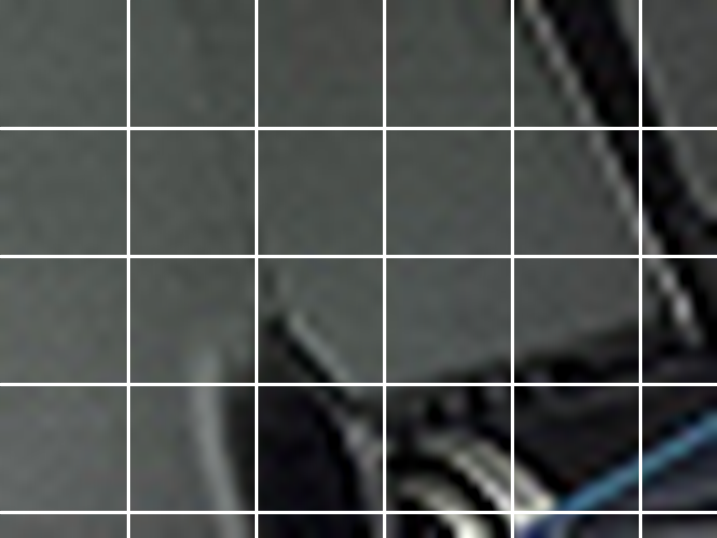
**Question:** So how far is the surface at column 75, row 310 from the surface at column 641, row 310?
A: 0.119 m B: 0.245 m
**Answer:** B

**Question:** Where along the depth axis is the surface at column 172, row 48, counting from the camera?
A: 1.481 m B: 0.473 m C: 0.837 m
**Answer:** B

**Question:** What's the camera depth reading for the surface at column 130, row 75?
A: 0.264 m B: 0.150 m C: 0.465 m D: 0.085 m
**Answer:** C

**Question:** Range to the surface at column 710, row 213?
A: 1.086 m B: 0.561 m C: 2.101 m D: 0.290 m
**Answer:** B

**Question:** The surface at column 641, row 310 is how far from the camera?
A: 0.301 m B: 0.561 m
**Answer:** B

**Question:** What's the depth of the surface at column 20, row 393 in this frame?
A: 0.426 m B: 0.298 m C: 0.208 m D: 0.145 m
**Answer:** A

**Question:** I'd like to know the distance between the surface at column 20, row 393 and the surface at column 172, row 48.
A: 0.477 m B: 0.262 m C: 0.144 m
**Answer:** C

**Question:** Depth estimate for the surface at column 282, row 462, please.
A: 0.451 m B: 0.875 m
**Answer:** A

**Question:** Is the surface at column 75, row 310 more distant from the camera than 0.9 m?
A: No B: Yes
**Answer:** A

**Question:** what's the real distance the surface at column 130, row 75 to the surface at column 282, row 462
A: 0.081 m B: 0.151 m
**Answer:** B

